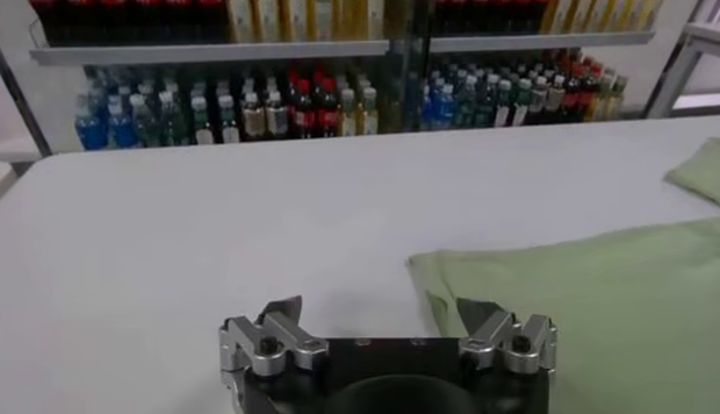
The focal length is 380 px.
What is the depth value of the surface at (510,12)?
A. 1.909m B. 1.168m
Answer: B.
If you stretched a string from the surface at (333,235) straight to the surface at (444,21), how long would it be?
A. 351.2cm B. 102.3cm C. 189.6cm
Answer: B.
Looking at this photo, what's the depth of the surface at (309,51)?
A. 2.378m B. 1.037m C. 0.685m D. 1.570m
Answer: B.
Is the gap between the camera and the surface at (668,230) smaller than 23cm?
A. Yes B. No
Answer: B.
